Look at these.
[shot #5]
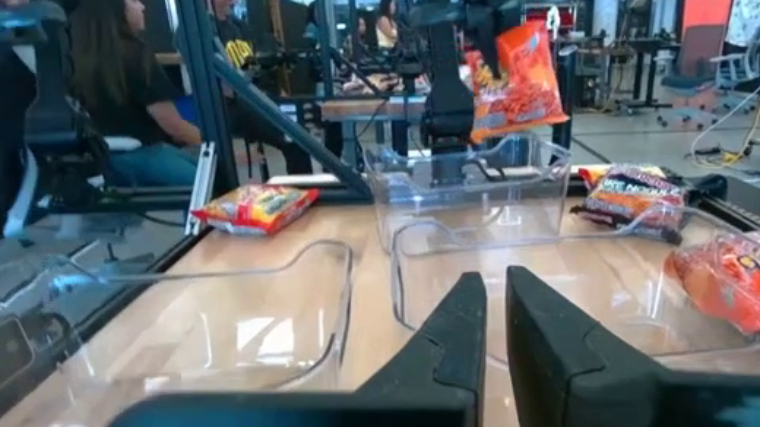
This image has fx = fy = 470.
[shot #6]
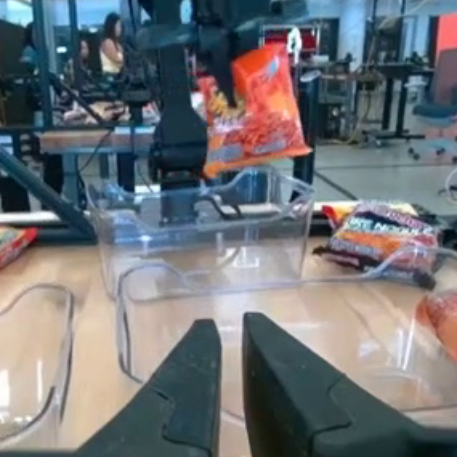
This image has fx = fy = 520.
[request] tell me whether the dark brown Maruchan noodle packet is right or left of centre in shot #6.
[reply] Right.
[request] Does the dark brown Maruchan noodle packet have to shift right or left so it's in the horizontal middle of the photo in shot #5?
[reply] Left.
